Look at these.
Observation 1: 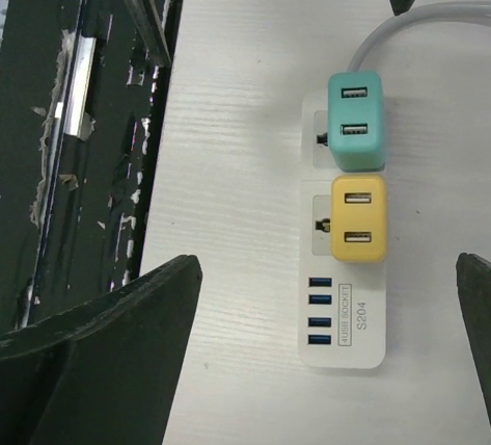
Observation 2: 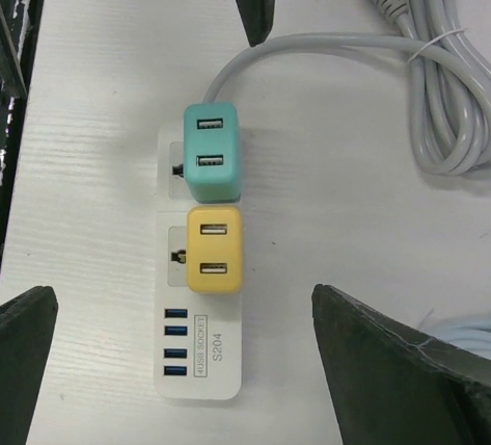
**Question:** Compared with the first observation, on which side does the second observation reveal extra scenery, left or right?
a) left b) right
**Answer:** b) right

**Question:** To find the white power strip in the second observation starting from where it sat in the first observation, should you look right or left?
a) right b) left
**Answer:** b) left

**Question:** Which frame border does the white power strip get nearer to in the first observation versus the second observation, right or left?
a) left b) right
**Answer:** b) right

